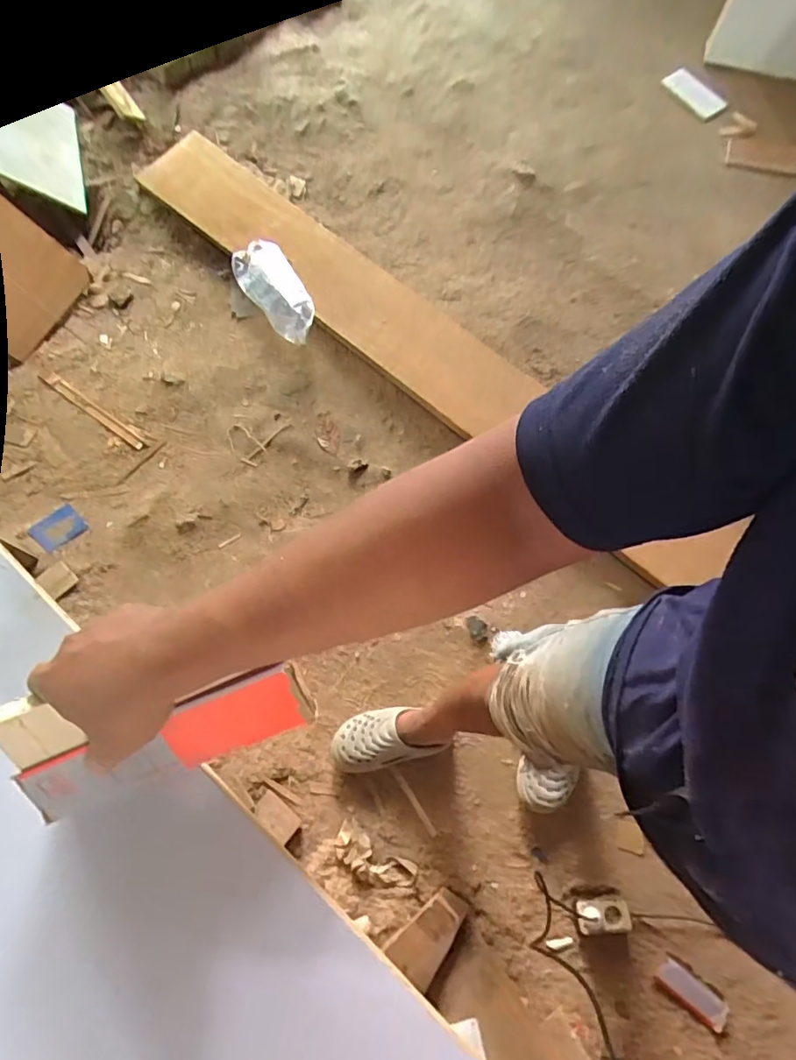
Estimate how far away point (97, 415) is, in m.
1.51
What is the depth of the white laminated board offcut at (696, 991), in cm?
111.7
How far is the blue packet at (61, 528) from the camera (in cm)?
139.6
